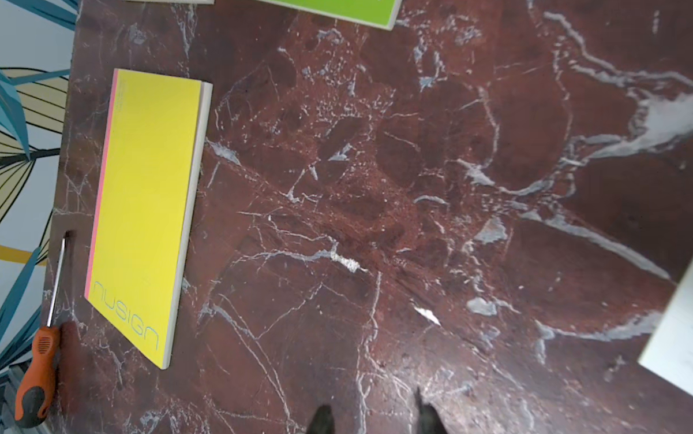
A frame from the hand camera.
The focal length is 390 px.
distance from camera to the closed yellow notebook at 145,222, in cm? about 33.9 cm
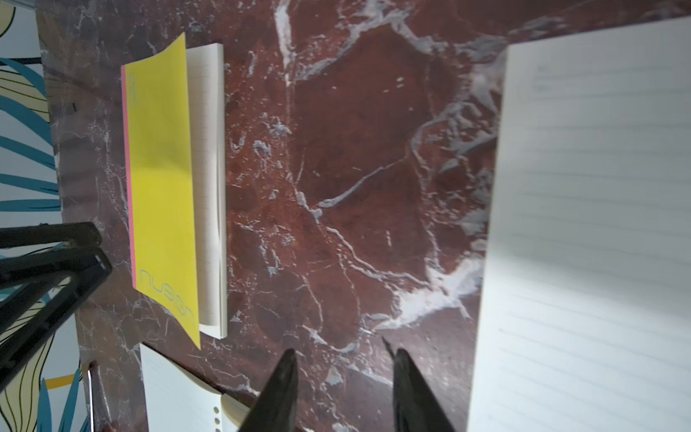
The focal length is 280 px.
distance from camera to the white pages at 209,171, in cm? about 21.9 cm
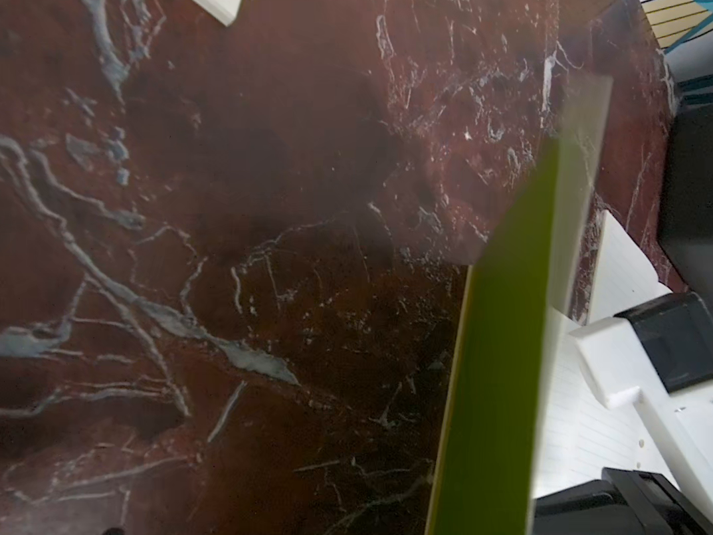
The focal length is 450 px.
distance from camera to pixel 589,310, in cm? about 35.9 cm
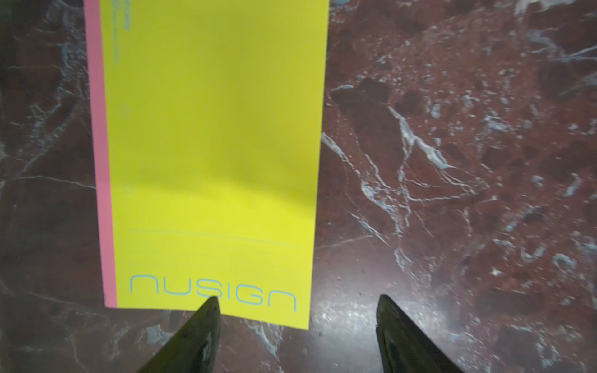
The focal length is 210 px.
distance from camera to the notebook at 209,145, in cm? about 14.3 cm
